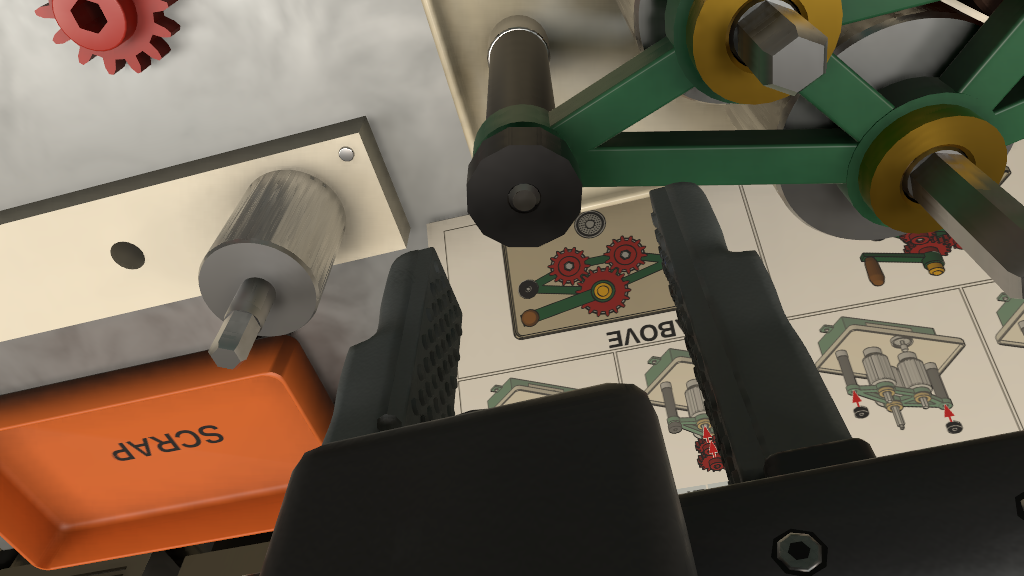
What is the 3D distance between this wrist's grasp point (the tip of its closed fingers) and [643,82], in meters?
0.056

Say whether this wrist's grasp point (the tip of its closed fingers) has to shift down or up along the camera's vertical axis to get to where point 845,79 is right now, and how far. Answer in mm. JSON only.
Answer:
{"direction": "up", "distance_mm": 45}

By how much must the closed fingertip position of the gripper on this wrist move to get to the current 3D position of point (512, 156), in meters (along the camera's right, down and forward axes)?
(-0.008, -0.025, 0.017)

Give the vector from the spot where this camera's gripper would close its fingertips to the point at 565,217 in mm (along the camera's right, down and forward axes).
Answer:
(5, -11, 27)

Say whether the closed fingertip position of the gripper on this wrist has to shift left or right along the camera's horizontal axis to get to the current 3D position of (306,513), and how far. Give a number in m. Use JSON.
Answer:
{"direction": "left", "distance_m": 0.024}

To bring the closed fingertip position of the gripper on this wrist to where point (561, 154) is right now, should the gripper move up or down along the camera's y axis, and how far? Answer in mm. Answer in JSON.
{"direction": "up", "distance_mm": 25}

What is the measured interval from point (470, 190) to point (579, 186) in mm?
27

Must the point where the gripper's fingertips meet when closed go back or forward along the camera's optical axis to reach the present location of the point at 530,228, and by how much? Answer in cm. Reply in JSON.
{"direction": "forward", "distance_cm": 2.9}

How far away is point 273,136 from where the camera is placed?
381 mm

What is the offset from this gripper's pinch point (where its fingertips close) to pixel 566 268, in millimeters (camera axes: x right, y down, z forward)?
(20, -3, 219)

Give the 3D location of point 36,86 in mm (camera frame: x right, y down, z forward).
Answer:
(-241, -102, 365)

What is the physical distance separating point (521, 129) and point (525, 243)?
29 millimetres

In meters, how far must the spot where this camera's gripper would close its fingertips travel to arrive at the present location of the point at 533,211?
0.029

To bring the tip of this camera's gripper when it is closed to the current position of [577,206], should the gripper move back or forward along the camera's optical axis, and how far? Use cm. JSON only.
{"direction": "forward", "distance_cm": 2.5}

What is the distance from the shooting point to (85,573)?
1.692m

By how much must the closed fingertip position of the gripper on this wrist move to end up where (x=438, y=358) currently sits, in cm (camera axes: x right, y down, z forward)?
(-2.3, 2.1, -1.9)

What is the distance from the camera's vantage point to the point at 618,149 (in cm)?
19.3

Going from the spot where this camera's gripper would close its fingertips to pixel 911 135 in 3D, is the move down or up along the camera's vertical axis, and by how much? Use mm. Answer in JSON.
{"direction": "up", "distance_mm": 31}

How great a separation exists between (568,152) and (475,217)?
29mm

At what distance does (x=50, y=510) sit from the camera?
21.74 inches
